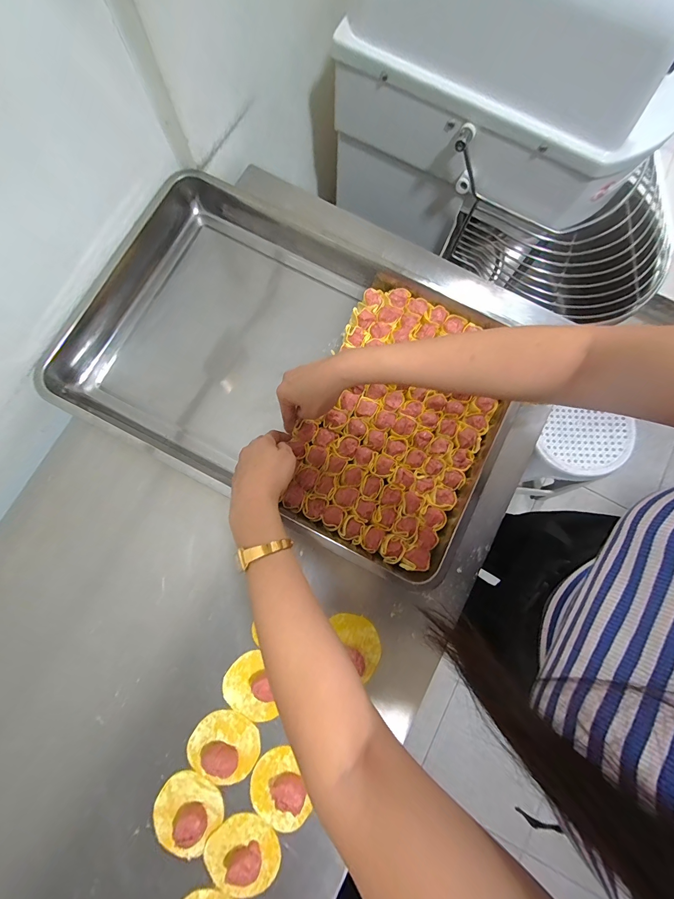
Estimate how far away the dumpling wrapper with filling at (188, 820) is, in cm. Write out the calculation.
Endpoints: (208, 780), (164, 850)
Physical span: about 9.8 cm
Span in pixels = sqrt((208 - 164)^2 + (850 - 780)^2) = 83 px
Focal length: about 340 px
Distance = focal length * physical span / span in pixels = 340 * 9.8 / 83 = 40.1 cm
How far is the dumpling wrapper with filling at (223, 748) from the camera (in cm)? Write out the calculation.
Endpoints: (222, 709), (222, 786)
Physical span: about 9.5 cm
Span in pixels = 786 - 709 = 77 px
Distance = focal length * physical span / span in pixels = 340 * 9.5 / 77 = 41.9 cm
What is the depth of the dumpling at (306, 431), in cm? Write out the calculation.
Endpoints: (293, 430), (316, 430)
Physical span: about 3.2 cm
Span in pixels = 316 - 293 = 23 px
Distance = focal length * physical span / span in pixels = 340 * 3.2 / 23 = 47.3 cm
